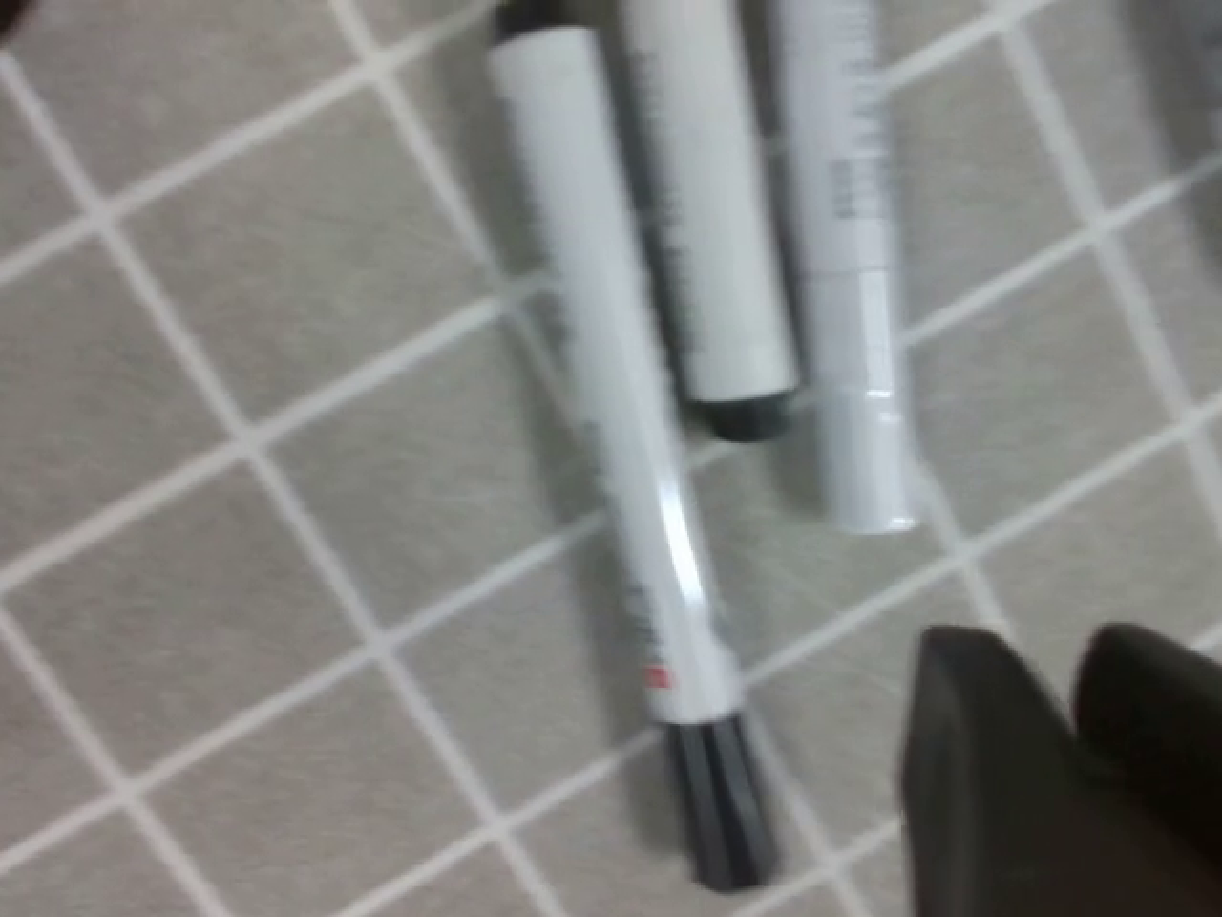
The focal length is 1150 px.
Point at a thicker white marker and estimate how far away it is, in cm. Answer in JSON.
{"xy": [703, 211], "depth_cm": 17.0}
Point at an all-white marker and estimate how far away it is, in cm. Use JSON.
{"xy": [841, 268], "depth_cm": 17.6}
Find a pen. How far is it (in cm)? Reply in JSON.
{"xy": [621, 440], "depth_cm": 17.7}
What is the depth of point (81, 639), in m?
0.183
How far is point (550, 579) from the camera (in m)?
0.191
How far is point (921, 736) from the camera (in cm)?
11.2
